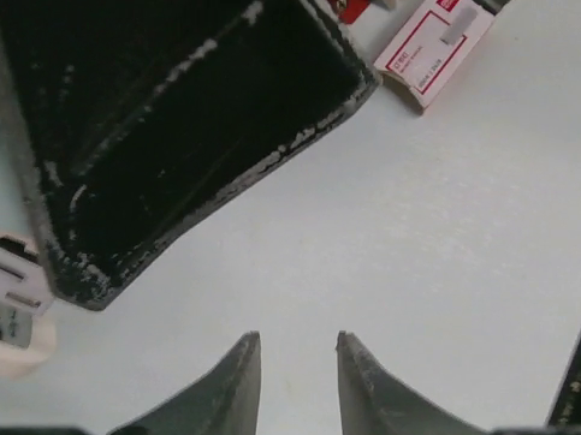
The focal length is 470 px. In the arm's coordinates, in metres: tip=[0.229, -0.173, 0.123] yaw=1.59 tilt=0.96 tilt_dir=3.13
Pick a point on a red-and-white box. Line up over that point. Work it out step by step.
Red-and-white box: pixel (449, 24)
Going straight down, the gripper lands at: (292, 328)
Error right in the picture ≈ 0.091 m
Error up in the picture ≈ 0.172 m
Picture right, in the arm's axes = (cos(yaw), sin(yaw)) = (cos(1.59), sin(1.59)) = (-0.019, 1.000)
Picture up, in the arm's axes = (-sin(yaw), cos(yaw)) = (-1.000, -0.019)
Move = error right × picture right + error up × picture up = 0.091 × (-0.019, 1.000) + 0.172 × (-1.000, -0.019) = (-0.174, 0.088) m
Goal = tip + move = (0.229, -0.173) + (-0.174, 0.088) = (0.055, -0.085) m
Distance to move = √((-0.174)² + 0.088²) = 0.195 m
Lined up before the move (within 0.02 m)? 0.195 ≥ 0.02, so no
